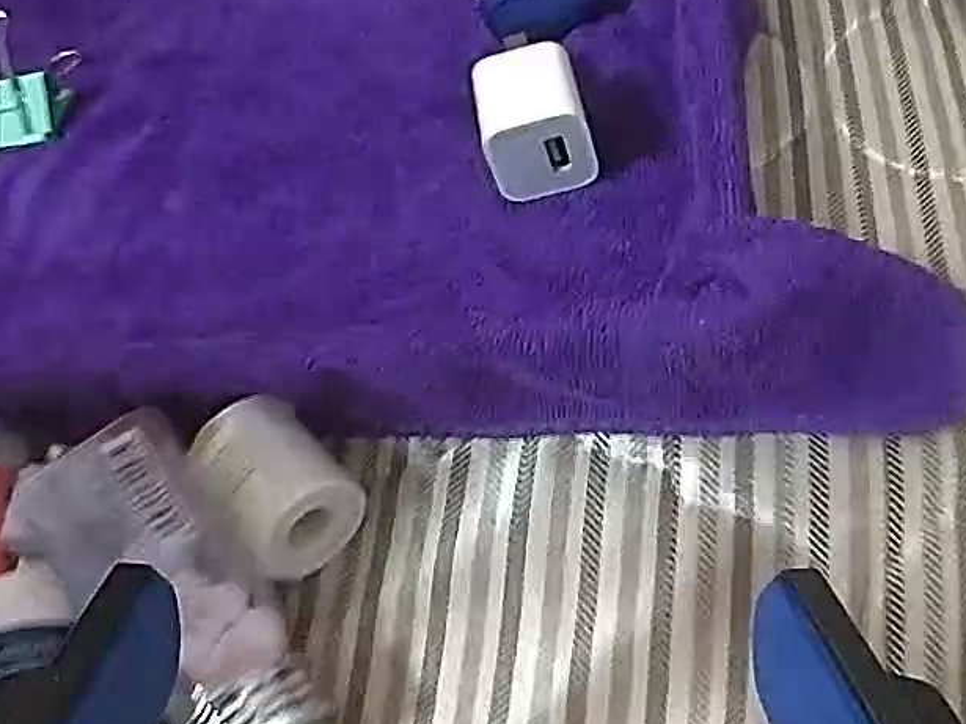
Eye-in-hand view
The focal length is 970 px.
> The towel located at (258,208) — depth in m? Leave out the unit.
0.275
> What's the camera's distance to the white charger plug located at (537,143) in m? Leave out the unit.
0.232
> The white charger plug located at (537,143), length end to end in m? Leave out the unit.
0.039
> Looking at the picture, what's the actual width of the white charger plug located at (537,143) in m? Leave out the unit.
0.025
